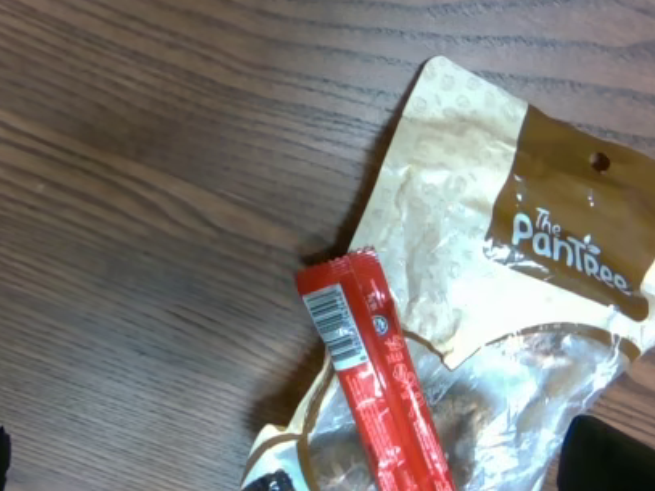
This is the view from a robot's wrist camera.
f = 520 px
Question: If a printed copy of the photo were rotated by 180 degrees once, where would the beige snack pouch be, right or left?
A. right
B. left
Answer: B.

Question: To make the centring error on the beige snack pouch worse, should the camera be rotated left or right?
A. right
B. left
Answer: B.

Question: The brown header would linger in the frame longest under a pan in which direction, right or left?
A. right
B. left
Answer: A.

